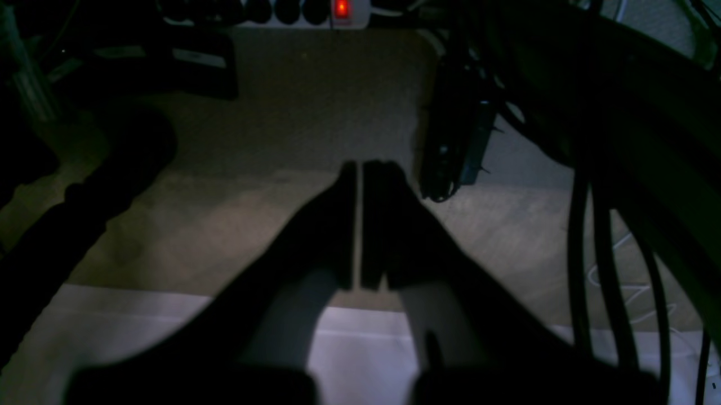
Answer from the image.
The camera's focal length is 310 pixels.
straight-line distance the carpeted floor at <305, 112> to point <201, 134>:
16.6 cm
depth to point <212, 166>:
48.8 cm
point <307, 131>–point <400, 130> distance:
13.3 cm
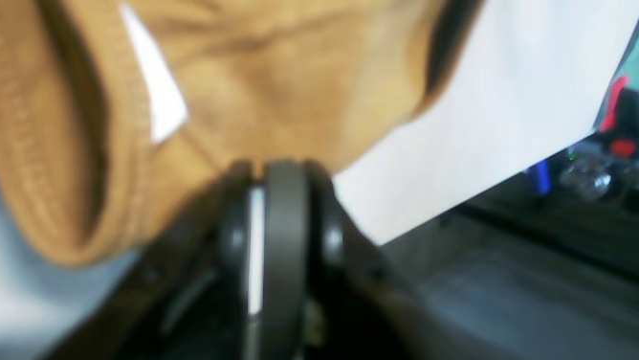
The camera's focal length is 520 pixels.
straight-line distance point <131, 347> to point <260, 349>:
3.5 cm
depth to point <260, 349>:
9.9 cm
point <294, 293>–point <562, 118> distance:
40.3 cm
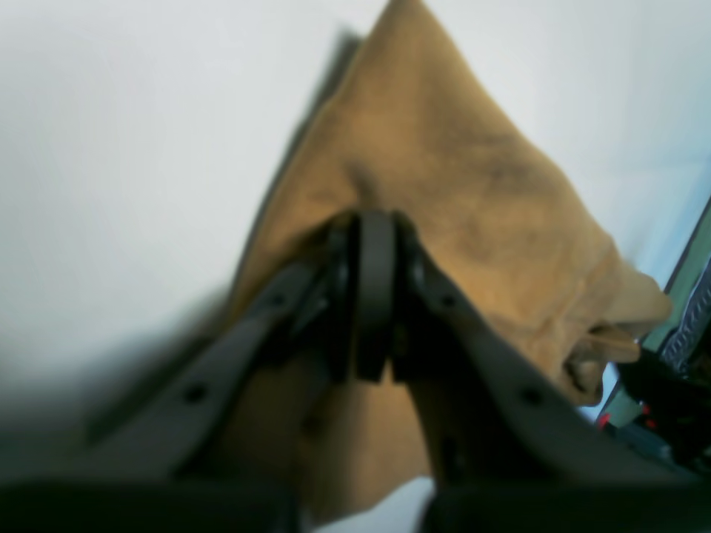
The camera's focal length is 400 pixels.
straight-line distance the T-shirt at <446, 177> to point <197, 334>:
8.3 cm
depth to point <572, 509>:
3.8 cm
point <335, 209>–point <572, 509> distance:
8.2 cm
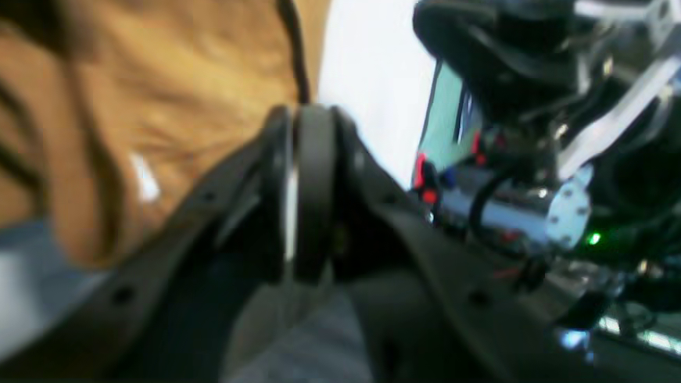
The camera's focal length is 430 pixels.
straight-line distance point <353, 189> to point <276, 161>:
1.8 cm
depth to point <250, 209>:
8.6 cm
point <214, 188>–point <250, 209> distance:
0.9 cm
